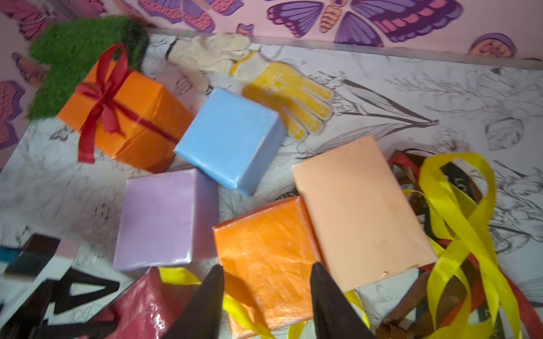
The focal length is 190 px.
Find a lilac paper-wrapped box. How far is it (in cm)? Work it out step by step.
Location: (170, 207)
Endpoints: (159, 174), (169, 265)
Apparent size = √((169 - 159)² + (265 - 174)²) = 92 px
Actual size ≈ 13.1 cm
Distance = focal length · actual size / apparent size = 190 · 13.1 / 92 = 27.1 cm
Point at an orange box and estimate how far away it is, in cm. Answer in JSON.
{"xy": [268, 254], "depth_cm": 24.8}
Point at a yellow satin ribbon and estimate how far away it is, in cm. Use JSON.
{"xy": [459, 218], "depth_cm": 24.1}
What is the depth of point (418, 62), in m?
0.36
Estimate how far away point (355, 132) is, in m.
0.35
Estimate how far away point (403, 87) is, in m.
0.35
